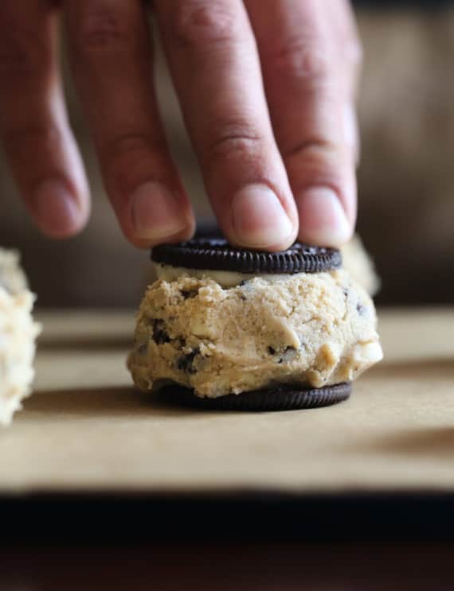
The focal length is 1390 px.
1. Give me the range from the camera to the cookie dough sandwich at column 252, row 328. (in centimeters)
31.9
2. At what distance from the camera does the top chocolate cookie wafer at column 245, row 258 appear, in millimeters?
323
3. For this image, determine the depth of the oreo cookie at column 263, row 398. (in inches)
12.6
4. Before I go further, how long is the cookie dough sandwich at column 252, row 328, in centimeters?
5.6
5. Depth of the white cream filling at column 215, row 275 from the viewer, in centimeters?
32.6
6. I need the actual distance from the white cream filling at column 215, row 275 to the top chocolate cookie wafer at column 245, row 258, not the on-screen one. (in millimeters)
8
